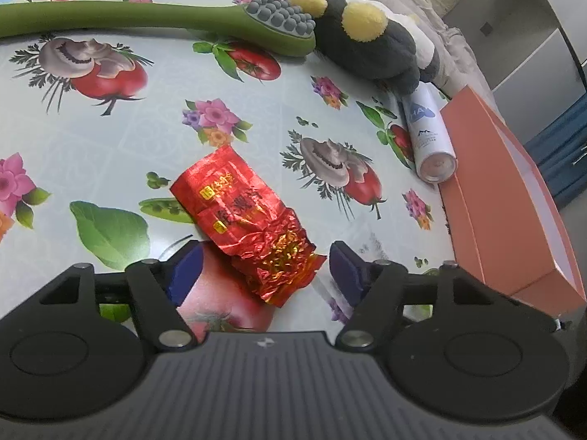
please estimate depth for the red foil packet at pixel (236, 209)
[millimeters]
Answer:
About 187mm from the camera.
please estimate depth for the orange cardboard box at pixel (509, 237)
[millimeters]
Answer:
About 260mm from the camera.
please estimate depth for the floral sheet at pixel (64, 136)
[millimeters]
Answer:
About 170mm from the camera.
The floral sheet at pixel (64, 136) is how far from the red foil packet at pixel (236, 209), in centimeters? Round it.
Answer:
Somewhere around 12cm.
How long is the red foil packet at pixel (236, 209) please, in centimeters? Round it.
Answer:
I'd put the red foil packet at pixel (236, 209) at 10cm.
